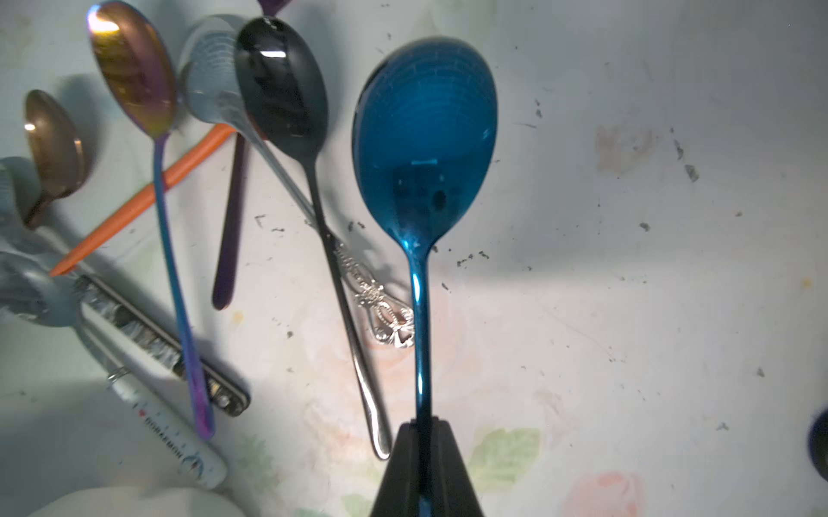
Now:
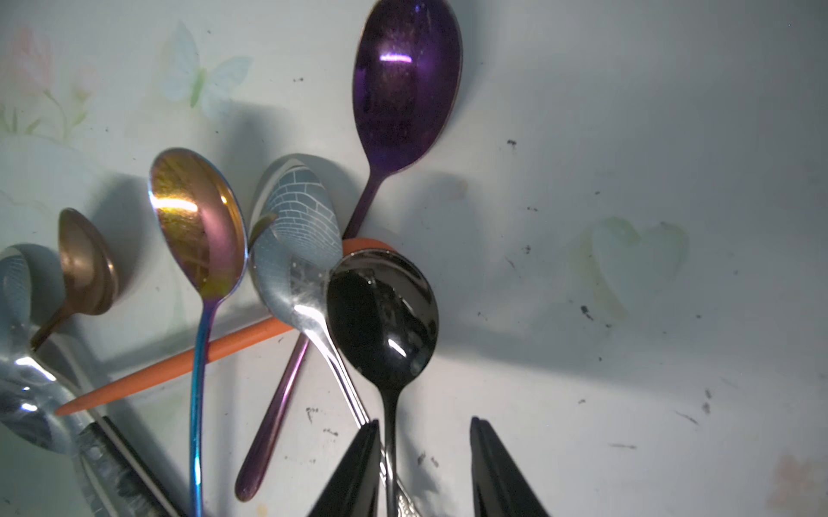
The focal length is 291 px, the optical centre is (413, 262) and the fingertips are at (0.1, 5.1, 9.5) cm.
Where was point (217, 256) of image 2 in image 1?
[152, 81]
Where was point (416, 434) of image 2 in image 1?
[343, 207]
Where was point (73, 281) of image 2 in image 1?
[45, 156]
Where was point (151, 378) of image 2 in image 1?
[120, 219]
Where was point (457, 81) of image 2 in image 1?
out of view
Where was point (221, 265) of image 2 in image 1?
[158, 91]
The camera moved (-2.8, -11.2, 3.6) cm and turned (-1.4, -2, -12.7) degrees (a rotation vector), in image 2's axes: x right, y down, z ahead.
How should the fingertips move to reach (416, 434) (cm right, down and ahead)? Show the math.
In image 1: (343, 207)
Lens distortion: small
Corrected for the turn = (343, 207) rotated by (1.4, 2, 12.7) degrees = (368, 187)
Shift in y = 187 − 434 = -247 px
Pixels from centre = 187 − 262 = -75 px
Depth = (focal length × move down − pixels from centre × move ahead) / shift = (291 × (-11.2) − (-75) × 3.6) / (-247) = (-3259.2 − (-270)) / (-247) = -2989.2 / (-247) = 12.1 cm
Right of the camera ≈ 0.1 cm
Down from the camera ≈ 6.7 cm
Offset = (right, down, depth) − fingertips = (0.1, 6.7, 12.1) − (0.1, 5.1, 9.5) = (0.0, 1.6, 2.6) cm
Would closing now pinch that exact spot? no
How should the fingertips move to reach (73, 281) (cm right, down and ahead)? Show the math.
In image 1: (45, 156)
Lens distortion: small
Corrected for the turn = (45, 156) rotated by (1.4, 2, 12.7) degrees = (98, 77)
Shift in y = 77 − 281 = -204 px
Pixels from centre = 77 − 262 = -185 px
Depth = (focal length × move down − pixels from centre × move ahead) / shift = (291 × (-11.2) − (-185) × 3.6) / (-204) = (-3259.2 − (-666)) / (-204) = -2593.2 / (-204) = 12.7 cm
Right of the camera = (x − centre x) × depth / focal length = (73 − 413) × 12.7 / 291 = -14.8 cm
Down from the camera = (y − centre y) × depth / focal length = (281 − 262) × 12.7 / 291 = 0.8 cm
Offset = (right, down, depth) − fingertips = (-14.8, 0.8, 12.7) − (0.1, 5.1, 9.5) = (-14.9, -4.3, 3.2) cm
Would closing now pinch that exact spot? no
